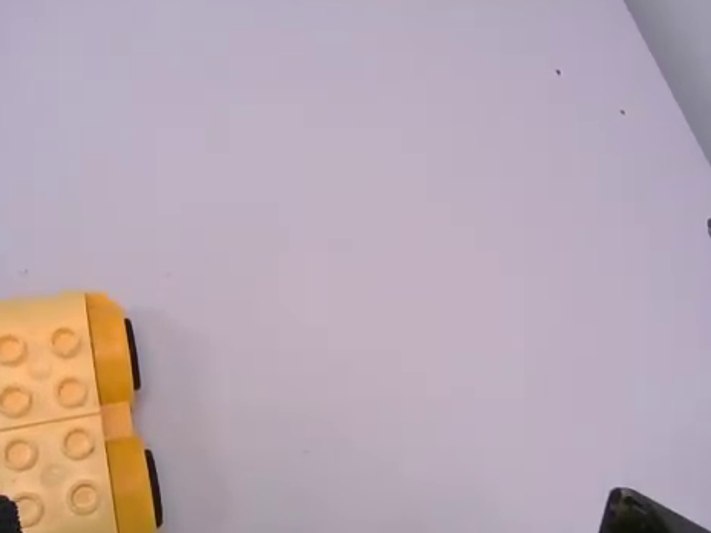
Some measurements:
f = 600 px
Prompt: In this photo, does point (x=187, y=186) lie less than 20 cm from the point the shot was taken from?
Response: no

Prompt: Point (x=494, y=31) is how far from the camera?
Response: 37.7 cm

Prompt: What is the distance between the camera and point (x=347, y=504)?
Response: 22.8 cm

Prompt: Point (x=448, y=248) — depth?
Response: 29.7 cm

